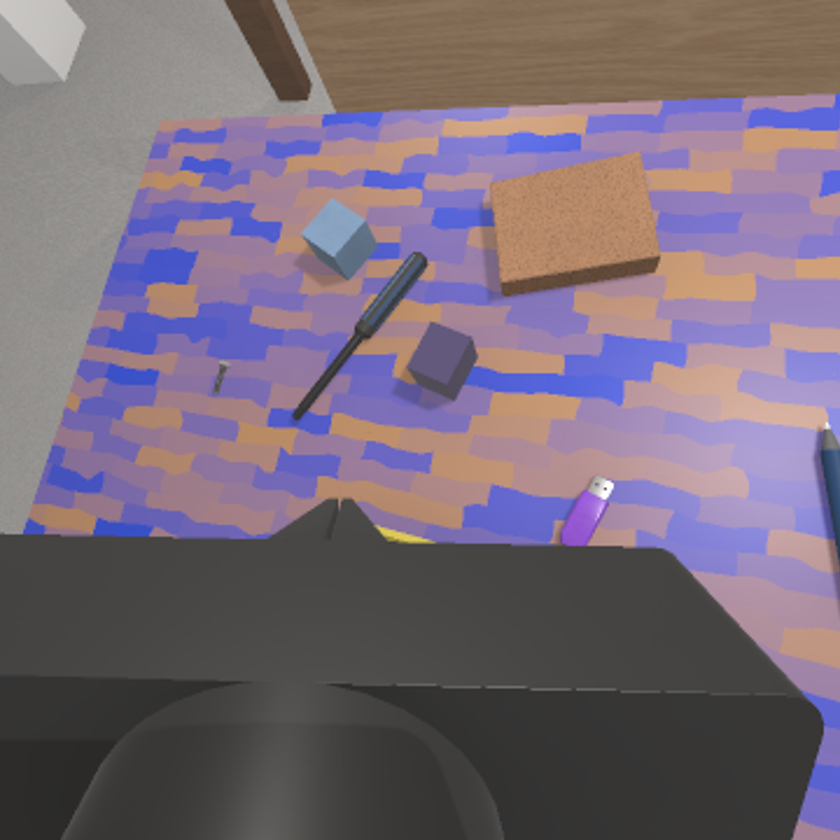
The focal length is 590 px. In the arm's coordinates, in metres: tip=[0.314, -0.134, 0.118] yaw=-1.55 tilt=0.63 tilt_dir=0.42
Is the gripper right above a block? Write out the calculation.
Block: at (442, 360)
Where the gripper would land if it went straight down: (449, 553)
Gap right in the picture ≈ 0.000 m
Gap up in the picture ≈ 0.121 m
Picture right, in the arm's axes = (cos(yaw), sin(yaw)) = (cos(-1.55), sin(-1.55)) = (0.021, -1.000)
Picture up, in the arm's axes = (-sin(yaw), cos(yaw)) = (1.000, 0.021)
Move = gap right * picture right + gap up * picture up = 0.000 * (0.021, -1.000) + 0.121 * (1.000, 0.021) = (0.121, 0.003) m
Target = tip + move = (0.314, -0.134) + (0.121, 0.003) = (0.435, -0.131) m
Distance to move = sqrt(0.121^2 + 0.003^2) = 0.121 m
Lined up (within 0.02 m)? 0.121 >= 0.02, so no
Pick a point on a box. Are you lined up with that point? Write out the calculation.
Box: at (575, 225)
Where the gripper would land if it went straight down: (449, 553)
Gap right in the picture ≈ 0.087 m
Gap up in the picture ≈ 0.214 m
Picture right, in the arm's axes = (cos(yaw), sin(yaw)) = (cos(-1.55), sin(-1.55)) = (0.021, -1.000)
Picture up, in the arm's axes = (-sin(yaw), cos(yaw)) = (1.000, 0.021)
Move = gap right * picture right + gap up * picture up = 0.087 * (0.021, -1.000) + 0.214 * (1.000, 0.021) = (0.216, -0.083) m
Target = tip + move = (0.314, -0.134) + (0.216, -0.083) = (0.530, -0.217) m
Distance to move = sqrt(0.216^2 + (-0.083)^2) = 0.231 m
Lined up (within 0.02 m)? 0.231 >= 0.02, so no
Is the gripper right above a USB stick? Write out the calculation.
USB stick: at (586, 514)
Where the gripper would land if it went straight down: (449, 553)
Gap right in the picture ≈ 0.081 m
Gap up in the picture ≈ 0.024 m
Picture right, in the arm's axes = (cos(yaw), sin(yaw)) = (cos(-1.55), sin(-1.55)) = (0.021, -1.000)
Picture up, in the arm's axes = (-sin(yaw), cos(yaw)) = (1.000, 0.021)
Move = gap right * picture right + gap up * picture up = 0.081 * (0.021, -1.000) + 0.024 * (1.000, 0.021) = (0.026, -0.080) m
Target = tip + move = (0.314, -0.134) + (0.026, -0.080) = (0.340, -0.214) m
Distance to move = sqrt(0.026^2 + (-0.080)^2) = 0.084 m
Lined up (within 0.02 m)? 0.084 >= 0.02, so no
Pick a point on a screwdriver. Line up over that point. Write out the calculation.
Screwdriver: at (369, 323)
Where the gripper would land if it went straight down: (449, 553)
Gap right in the picture ≈ -0.057 m
Gap up in the picture ≈ 0.162 m
Picture right, in the arm's axes = (cos(yaw), sin(yaw)) = (cos(-1.55), sin(-1.55)) = (0.021, -1.000)
Picture up, in the arm's axes = (-sin(yaw), cos(yaw)) = (1.000, 0.021)
Move = gap right * picture right + gap up * picture up = -0.057 * (0.021, -1.000) + 0.162 * (1.000, 0.021) = (0.161, 0.060) m
Target = tip + move = (0.314, -0.134) + (0.161, 0.060) = (0.475, -0.074) m
Distance to move = sqrt(0.161^2 + 0.060^2) = 0.172 m
Lined up to begin with (within 0.02 m)? 0.172 >= 0.02, so no
